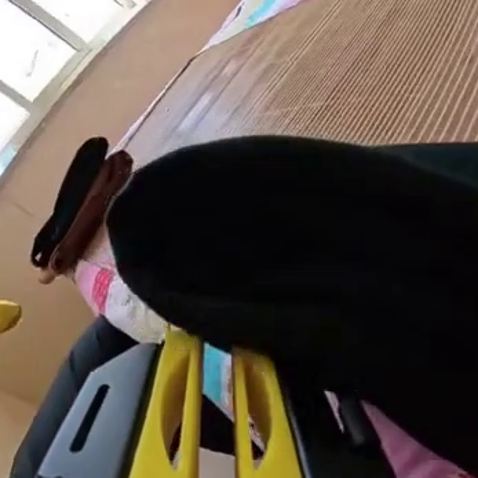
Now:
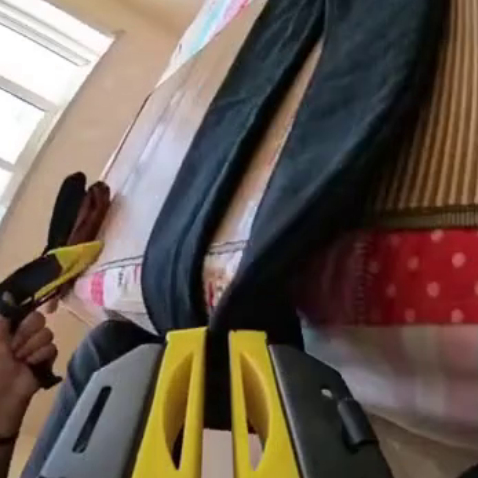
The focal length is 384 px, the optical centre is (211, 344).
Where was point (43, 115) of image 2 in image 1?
[74, 53]
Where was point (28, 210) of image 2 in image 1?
[40, 157]
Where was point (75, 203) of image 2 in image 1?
[90, 172]
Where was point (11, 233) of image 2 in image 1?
[18, 179]
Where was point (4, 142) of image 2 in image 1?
[27, 77]
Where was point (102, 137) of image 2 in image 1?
[134, 91]
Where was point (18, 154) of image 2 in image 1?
[39, 93]
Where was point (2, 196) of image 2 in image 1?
[14, 136]
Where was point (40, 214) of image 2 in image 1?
[53, 163]
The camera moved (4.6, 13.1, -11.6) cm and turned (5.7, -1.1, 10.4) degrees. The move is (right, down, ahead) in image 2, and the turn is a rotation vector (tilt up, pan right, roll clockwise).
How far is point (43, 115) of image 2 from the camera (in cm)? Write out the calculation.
Match in image 1: (74, 53)
Lens distortion: too large to triangulate
Depth ≈ 184.4 cm
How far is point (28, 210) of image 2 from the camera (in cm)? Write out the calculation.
Match in image 1: (40, 157)
Lens distortion: too large to triangulate
Depth ≈ 178.5 cm
